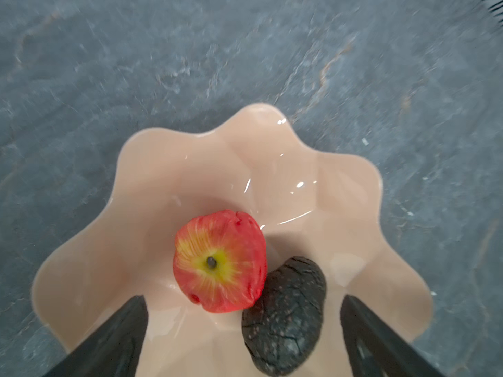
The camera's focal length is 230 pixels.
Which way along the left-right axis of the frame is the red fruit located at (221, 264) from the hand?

left

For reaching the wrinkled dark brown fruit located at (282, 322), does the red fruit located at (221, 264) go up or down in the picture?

down

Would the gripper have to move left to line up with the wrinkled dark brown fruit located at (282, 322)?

no

